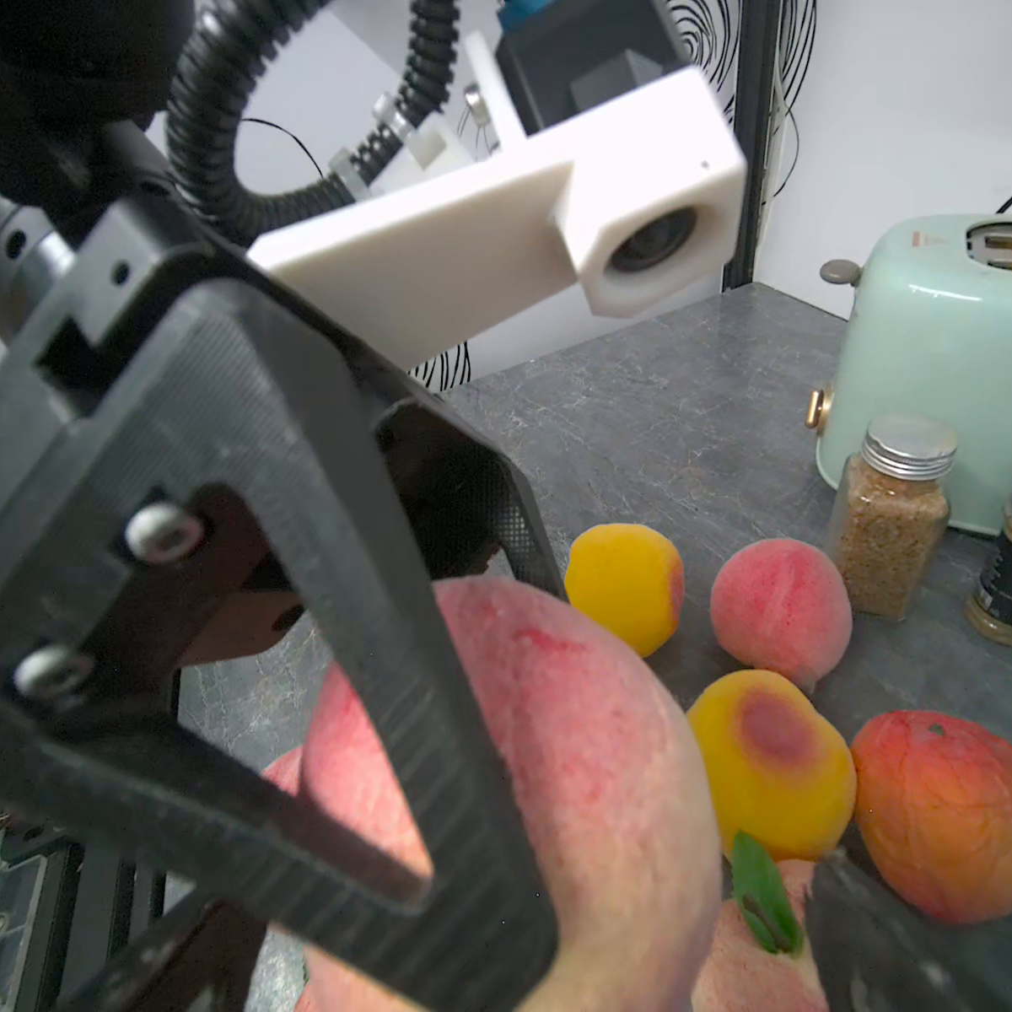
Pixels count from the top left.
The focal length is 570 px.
Figure out the length of the jar @ (892, 511). (Unit: millimetres)
115 millimetres

